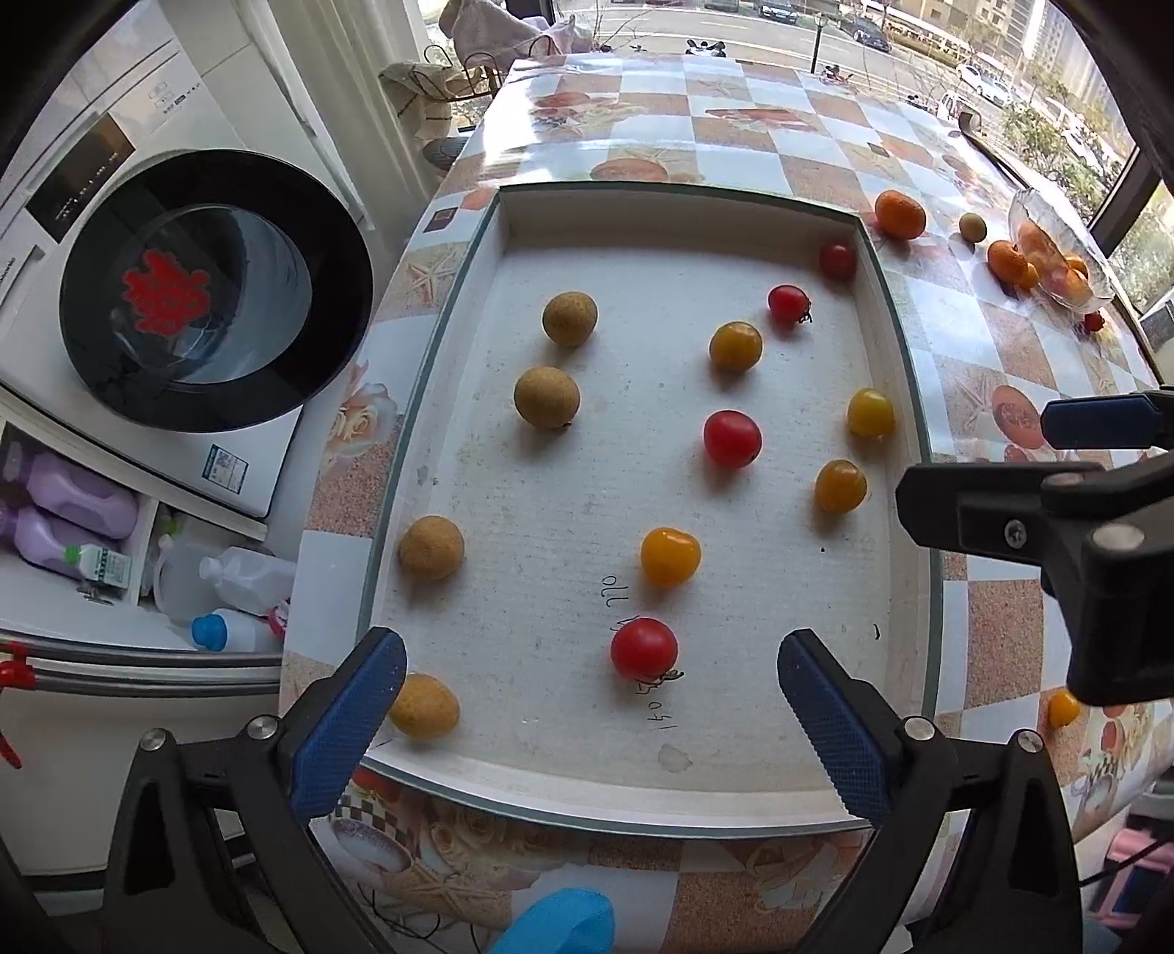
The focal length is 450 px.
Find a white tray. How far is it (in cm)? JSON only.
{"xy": [552, 740], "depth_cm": 15.5}
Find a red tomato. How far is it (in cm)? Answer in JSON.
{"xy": [731, 435], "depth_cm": 16.5}
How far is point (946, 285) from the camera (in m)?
0.207
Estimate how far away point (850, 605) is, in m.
0.160
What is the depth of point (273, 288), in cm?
53.7
